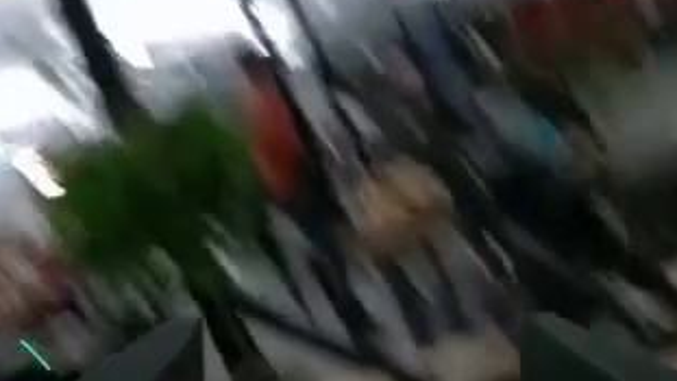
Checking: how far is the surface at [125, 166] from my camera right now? approximately 63.2 centimeters
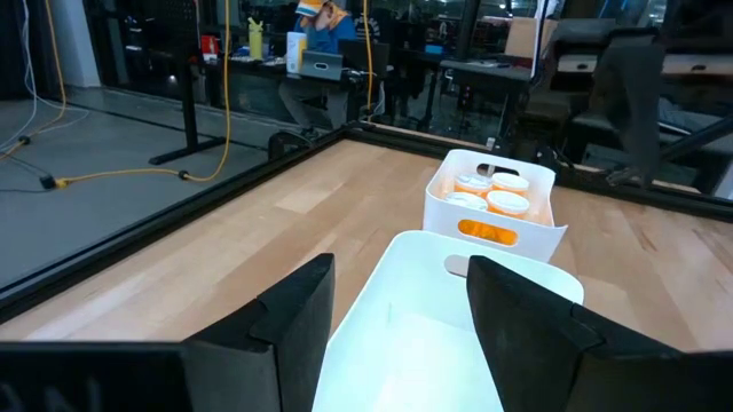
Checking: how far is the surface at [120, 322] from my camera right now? approximately 28.7 centimeters
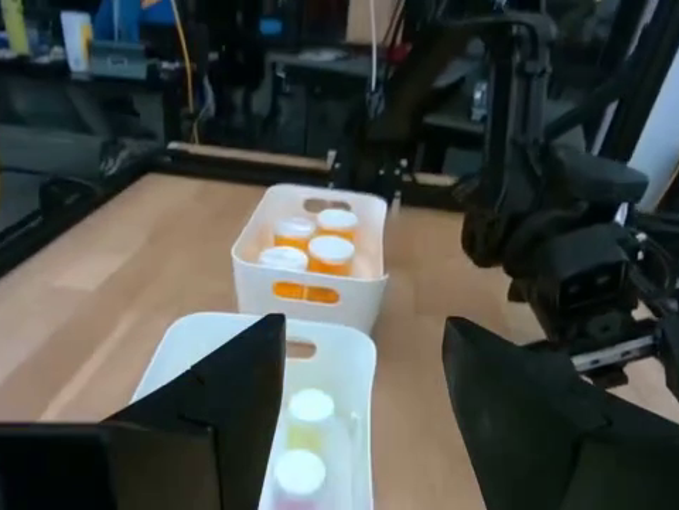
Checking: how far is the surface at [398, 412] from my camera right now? approximately 36.7 centimeters
